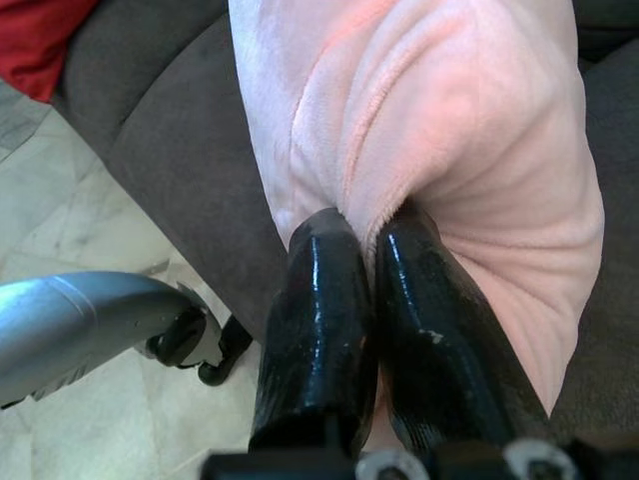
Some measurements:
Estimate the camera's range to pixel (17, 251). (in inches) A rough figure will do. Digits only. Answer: 44
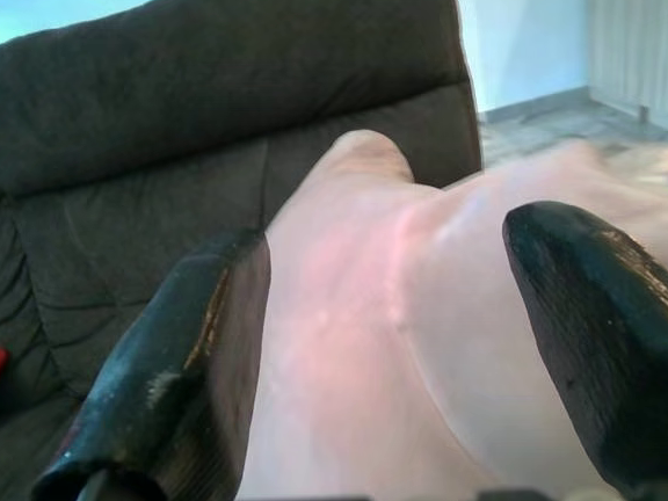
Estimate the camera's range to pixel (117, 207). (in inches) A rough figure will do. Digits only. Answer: 27
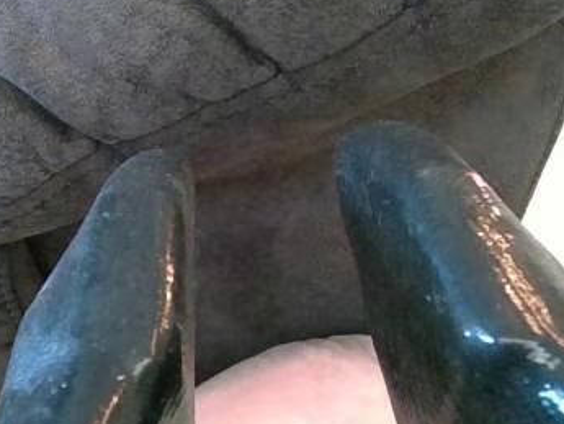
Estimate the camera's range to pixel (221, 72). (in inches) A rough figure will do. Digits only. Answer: 7
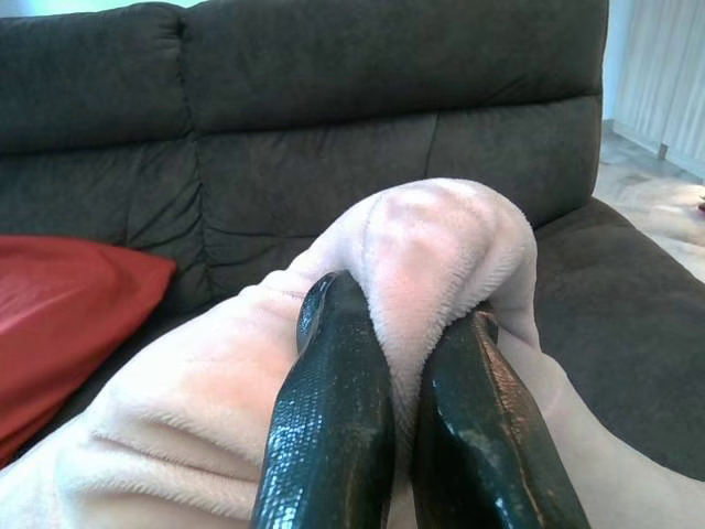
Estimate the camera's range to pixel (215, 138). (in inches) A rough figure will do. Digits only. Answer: 31
